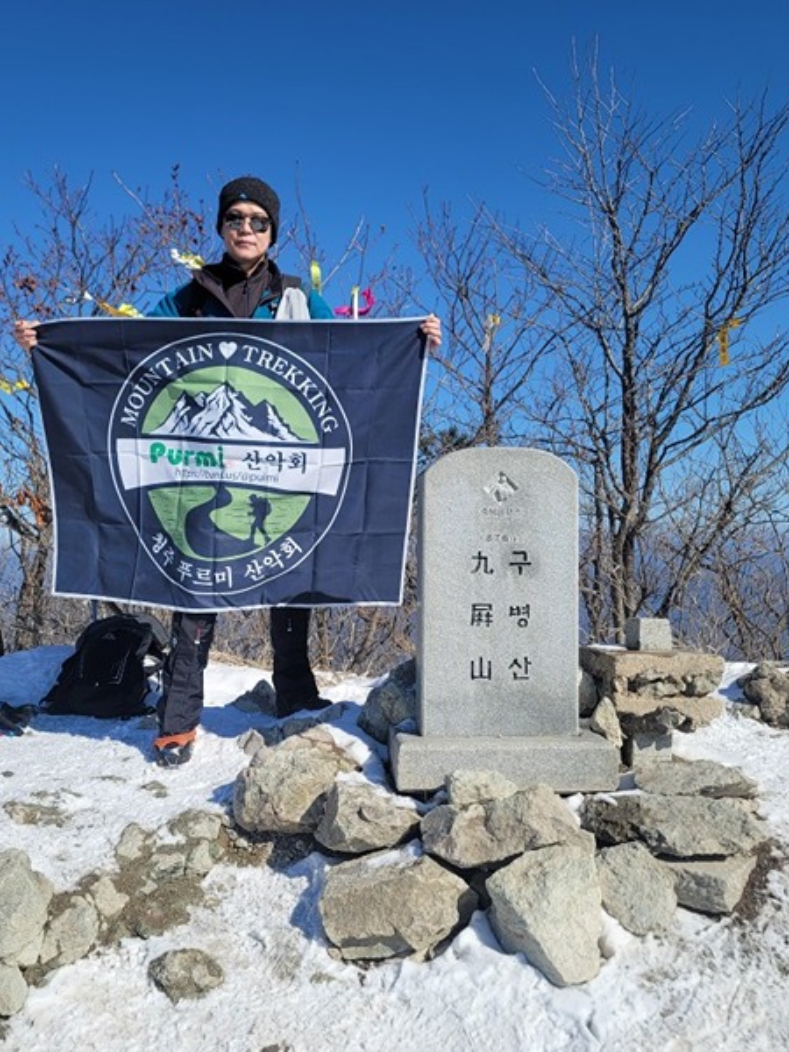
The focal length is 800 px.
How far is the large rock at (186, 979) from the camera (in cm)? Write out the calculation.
Edge pixels: (148, 975), (224, 975)
Physical span ~ 28.7 cm
Span in pixels = 224 - 148 = 76 px
Distance = focal length * physical span / span in pixels = 800 * 28.7 / 76 = 302.1 cm
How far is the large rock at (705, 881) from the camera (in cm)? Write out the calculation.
Edge pixels: (665, 866), (757, 857)
Physical span ~ 36.7 cm
Span in pixels = sqrt((757 - 665)**2 + (866 - 857)**2) = 92 px
Distance = focal length * physical span / span in pixels = 800 * 36.7 / 92 = 319.1 cm
